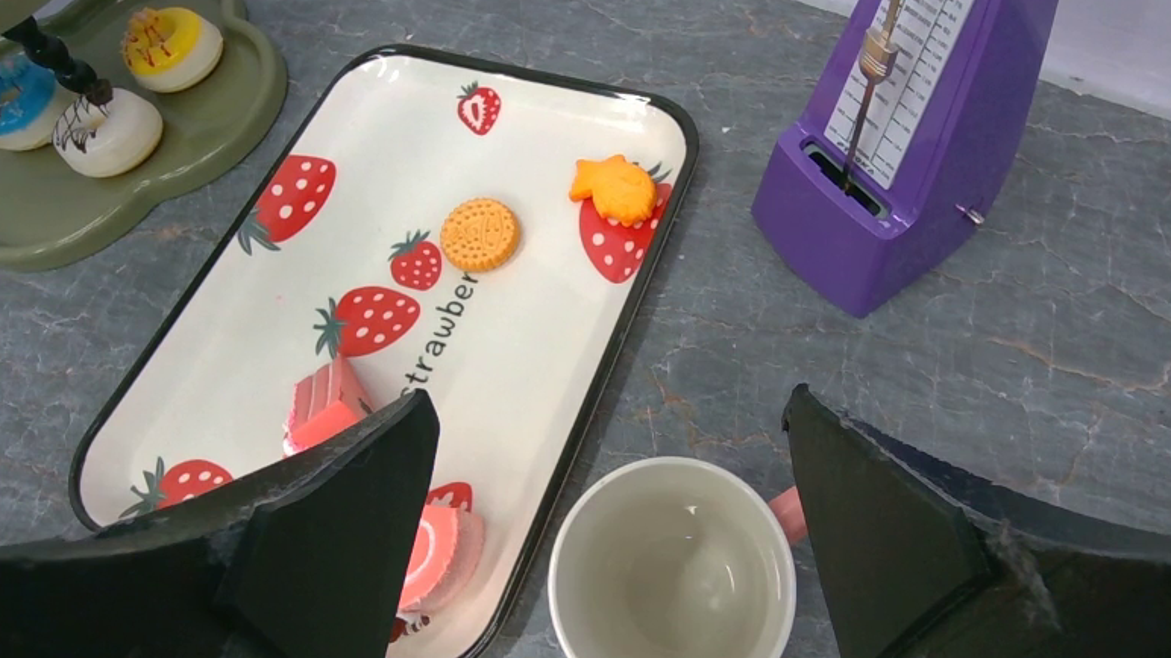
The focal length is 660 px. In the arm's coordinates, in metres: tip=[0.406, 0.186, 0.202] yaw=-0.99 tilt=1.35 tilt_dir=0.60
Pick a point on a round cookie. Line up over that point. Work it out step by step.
Round cookie: at (480, 229)
Going straight down, the gripper lands at: (641, 497)
Offset right in the image ~ -0.099 m
Offset up in the image ~ 0.177 m
Image right, in the arm's axes = (cos(yaw), sin(yaw)) = (cos(-0.99), sin(-0.99)) = (0.549, -0.836)
Image up, in the arm's axes = (-sin(yaw), cos(yaw)) = (0.836, 0.549)
Move = offset right * image right + offset up * image up = -0.099 * (0.549, -0.836) + 0.177 * (0.836, 0.549) = (0.094, 0.180) m
Goal = tip + move = (0.406, 0.186) + (0.094, 0.180) = (0.500, 0.366) m
Distance to move = sqrt(0.094**2 + 0.180**2) = 0.203 m
Lined up already (within 0.02 m)? 0.203 >= 0.02, so no
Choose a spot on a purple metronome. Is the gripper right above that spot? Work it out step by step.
Purple metronome: at (926, 87)
Going straight down, the gripper lands at: (641, 497)
Offset right in the image ~ 0.118 m
Offset up in the image ~ 0.146 m
Image right, in the arm's axes = (cos(yaw), sin(yaw)) = (cos(-0.99), sin(-0.99)) = (0.549, -0.836)
Image up, in the arm's axes = (-sin(yaw), cos(yaw)) = (0.836, 0.549)
Move = offset right * image right + offset up * image up = 0.118 * (0.549, -0.836) + 0.146 * (0.836, 0.549) = (0.187, -0.018) m
Goal = tip + move = (0.406, 0.186) + (0.187, -0.018) = (0.593, 0.168) m
Distance to move = sqrt(0.187**2 + (-0.018)**2) = 0.188 m
Lined up (within 0.02 m)? 0.188 >= 0.02, so no
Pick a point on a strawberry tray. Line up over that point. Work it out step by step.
Strawberry tray: at (434, 131)
Going straight down, the gripper lands at: (641, 497)
Offset right in the image ~ -0.140 m
Offset up in the image ~ 0.266 m
Image right, in the arm's axes = (cos(yaw), sin(yaw)) = (cos(-0.99), sin(-0.99)) = (0.549, -0.836)
Image up, in the arm's axes = (-sin(yaw), cos(yaw)) = (0.836, 0.549)
Move = offset right * image right + offset up * image up = -0.140 * (0.549, -0.836) + 0.266 * (0.836, 0.549) = (0.146, 0.263) m
Goal = tip + move = (0.406, 0.186) + (0.146, 0.263) = (0.552, 0.449) m
Distance to move = sqrt(0.146**2 + 0.263**2) = 0.301 m
Lined up already (within 0.02 m)? 0.301 >= 0.02, so no
